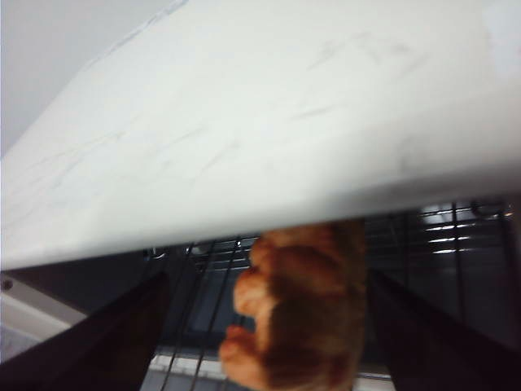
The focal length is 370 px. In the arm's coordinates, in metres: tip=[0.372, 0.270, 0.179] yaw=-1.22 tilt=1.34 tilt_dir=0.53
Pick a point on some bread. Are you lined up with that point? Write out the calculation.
Bread: at (297, 318)
Going straight down, the gripper lands at: (269, 282)
Error right in the picture ≈ 0.001 m
Error up in the picture ≈ -0.008 m
Picture right, in the arm's axes = (cos(yaw), sin(yaw)) = (cos(-1.22), sin(-1.22)) = (0.344, -0.939)
Picture up, in the arm's axes = (-sin(yaw), cos(yaw)) = (0.939, 0.344)
Move = error right × picture right + error up × picture up = 0.001 × (0.344, -0.939) + (-0.008) × (0.939, 0.344) = (-0.007, -0.004) m
New position = tip + move = (0.372, 0.270) + (-0.007, -0.004) = (0.365, 0.266) m
Distance to move = √((-0.007)² + (-0.004)²) = 0.008 m
Lined up (within 0.02 m)? 0.008 < 0.02, so yes
